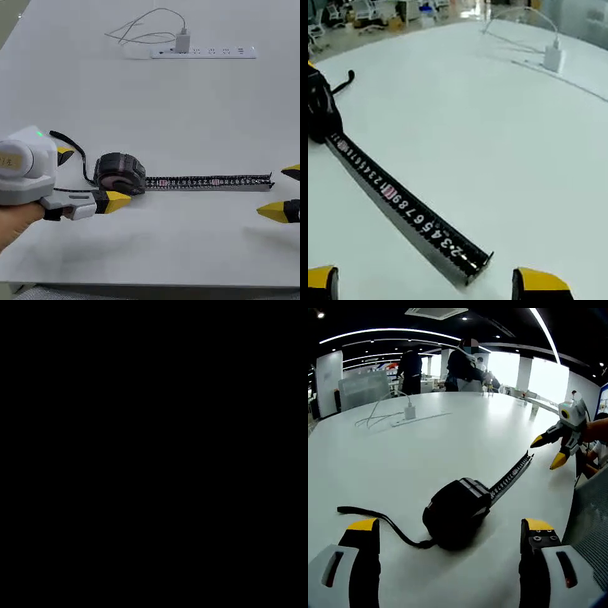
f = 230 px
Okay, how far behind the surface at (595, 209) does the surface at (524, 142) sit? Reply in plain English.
The surface at (524, 142) is farther from the camera than the surface at (595, 209) by 71mm.
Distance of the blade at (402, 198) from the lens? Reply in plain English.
Seen from the camera, the blade at (402, 198) lies at a depth of 195mm.
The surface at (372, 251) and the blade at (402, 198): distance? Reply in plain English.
The distance of the surface at (372, 251) from the blade at (402, 198) is about 53mm.
